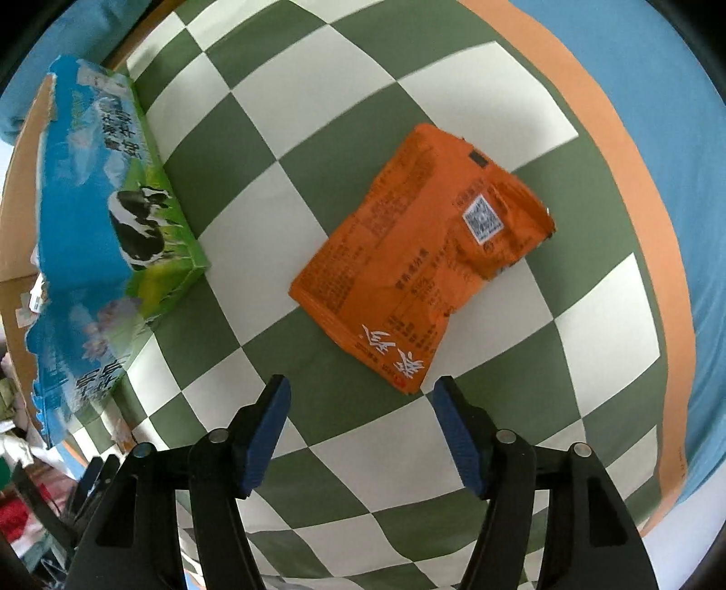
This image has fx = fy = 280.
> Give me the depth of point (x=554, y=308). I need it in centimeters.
Depth: 12.3 centimeters.
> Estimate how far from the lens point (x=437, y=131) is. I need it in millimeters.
Looks like 110 millimeters.
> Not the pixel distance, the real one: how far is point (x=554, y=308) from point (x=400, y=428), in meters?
The distance is about 0.110 meters.
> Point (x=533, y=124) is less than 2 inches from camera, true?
No.
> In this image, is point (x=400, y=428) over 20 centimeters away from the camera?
No.
